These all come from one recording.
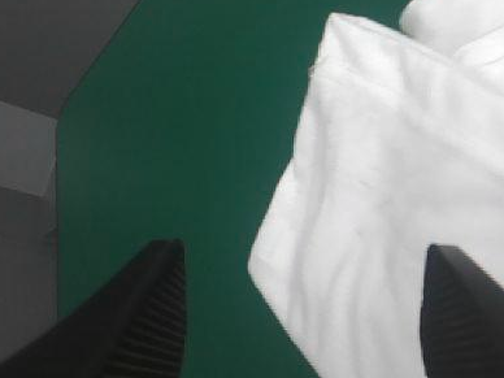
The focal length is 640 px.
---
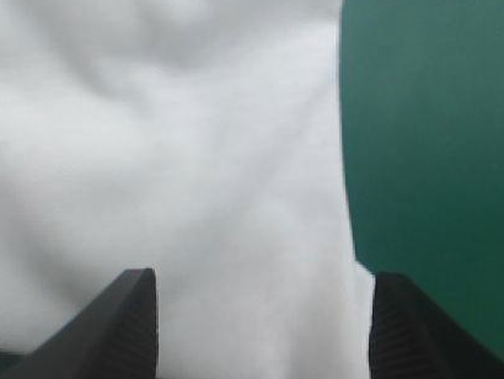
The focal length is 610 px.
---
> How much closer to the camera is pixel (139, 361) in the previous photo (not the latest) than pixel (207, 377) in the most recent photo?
6.5 cm
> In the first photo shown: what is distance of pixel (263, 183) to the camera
approx. 36.9 cm
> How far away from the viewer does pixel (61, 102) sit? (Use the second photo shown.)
approx. 13.1 cm
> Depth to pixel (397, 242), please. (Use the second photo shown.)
approx. 16.3 cm
